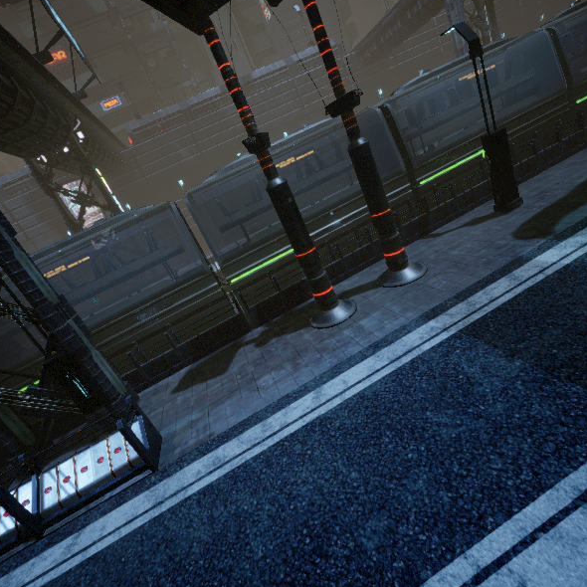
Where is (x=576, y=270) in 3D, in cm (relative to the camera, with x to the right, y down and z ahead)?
(565, -47, 644)

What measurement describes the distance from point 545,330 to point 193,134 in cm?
3355

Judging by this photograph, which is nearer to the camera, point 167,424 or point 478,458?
point 478,458

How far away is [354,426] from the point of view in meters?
5.30

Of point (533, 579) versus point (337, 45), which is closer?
point (533, 579)

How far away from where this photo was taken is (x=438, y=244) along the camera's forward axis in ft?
34.1

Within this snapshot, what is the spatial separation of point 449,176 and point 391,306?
7902 millimetres

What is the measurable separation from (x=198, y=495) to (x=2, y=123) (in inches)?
612

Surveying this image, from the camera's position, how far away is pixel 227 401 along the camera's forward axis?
7.47 metres

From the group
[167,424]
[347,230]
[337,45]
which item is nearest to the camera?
[167,424]

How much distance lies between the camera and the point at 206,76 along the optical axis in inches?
1613

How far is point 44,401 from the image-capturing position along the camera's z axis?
7909 mm

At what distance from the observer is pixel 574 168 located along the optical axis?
1124 cm

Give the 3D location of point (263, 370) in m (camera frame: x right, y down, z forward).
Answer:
(-0.77, 1.93, 8.02)

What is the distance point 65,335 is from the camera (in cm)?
758

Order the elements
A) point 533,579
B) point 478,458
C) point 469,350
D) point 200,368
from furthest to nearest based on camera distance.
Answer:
1. point 200,368
2. point 469,350
3. point 478,458
4. point 533,579

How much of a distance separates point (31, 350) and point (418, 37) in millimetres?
45293

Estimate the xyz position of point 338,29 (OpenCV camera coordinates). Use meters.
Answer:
(6.15, -36.05, 42.87)

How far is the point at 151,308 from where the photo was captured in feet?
35.4

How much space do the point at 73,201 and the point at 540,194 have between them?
885 inches

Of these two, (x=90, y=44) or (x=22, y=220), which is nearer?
(x=22, y=220)

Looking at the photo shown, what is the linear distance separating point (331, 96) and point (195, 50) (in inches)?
945

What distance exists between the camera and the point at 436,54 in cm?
3622
